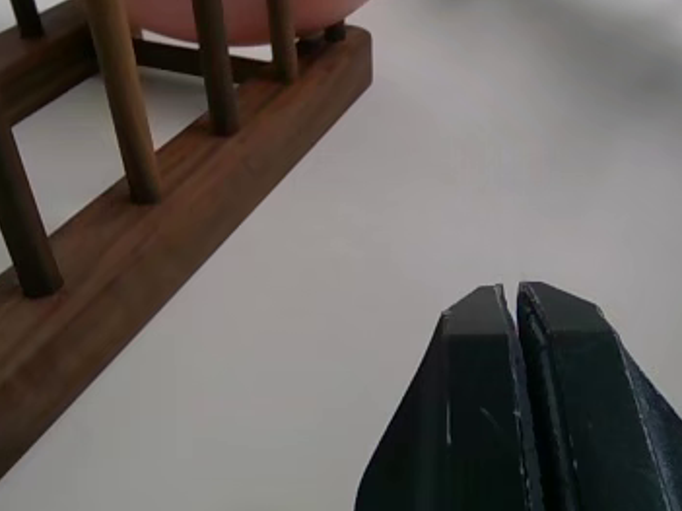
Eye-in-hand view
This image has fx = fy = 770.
### How far from the spot at pixel 607,90 is the spot at pixel 513,171 (cm)? Reply in plain English.
That's roughly 7.4 cm.

### How much farther from the viewer is the spot at pixel 210,185 than the spot at pixel 51,389 (cm)? Reply in plain English.
Estimated 4.4 cm.

### Does the camera see the spot at pixel 591,18 from a shorter distance than the spot at pixel 475,416?
no

### I'm trying to tell which is farther from the camera, the spot at pixel 607,90 or the spot at pixel 129,401. Reply in plain English.
That would be the spot at pixel 607,90.

### What is the distance between the camera and the spot at pixel 513,171 (cm)? Reply in plain English.
The depth is 24.1 cm.

### The spot at pixel 210,185 is how far from the spot at pixel 129,401 (cm)? Reply in plain English.
Around 6.4 cm, point to point.

